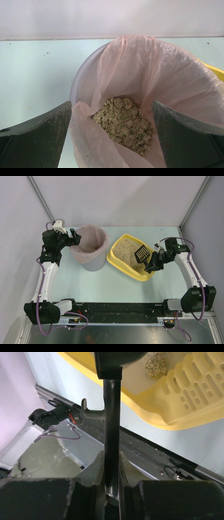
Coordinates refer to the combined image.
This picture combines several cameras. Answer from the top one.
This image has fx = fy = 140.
**Estimate the camera's range to point x=41, y=131.
1) 5.2 centimeters
2) 3.1 centimeters
3) 8.6 centimeters
4) 1.9 centimeters**
3)

**How far is the pink bag seen at x=168, y=77 to point x=38, y=51?
1) 79.5 centimeters
2) 19.5 centimeters
3) 160.3 centimeters
4) 39.4 centimeters**
4)

**Straight-line distance, point x=8, y=152 to point x=204, y=156?
1) 3.3 centimeters
2) 14.7 centimeters
3) 8.9 centimeters
4) 5.5 centimeters**
3)

**How much farther from the viewer is point x=45, y=95 than the pink bag seen at x=168, y=77?
1) 25.3 centimeters
2) 12.4 centimeters
3) 6.0 centimeters
4) 51.9 centimeters**
2)

**What's the depth of point x=59, y=76 in this frame?
1) 15.0 centimeters
2) 40.6 centimeters
3) 24.7 centimeters
4) 9.1 centimeters**
2)

**Any idea how far point x=99, y=118 is from point x=59, y=76?
1) 3.9 centimeters
2) 8.3 centimeters
3) 17.6 centimeters
4) 37.7 centimeters**
3)

**If you stretched a string from point x=41, y=131 straight to point x=45, y=95, how long would it be?
1) 14.6 centimeters
2) 31.9 centimeters**
2)

**Between point x=99, y=118 and point x=8, y=152, which is at greater depth?
1) point x=99, y=118
2) point x=8, y=152**
1)

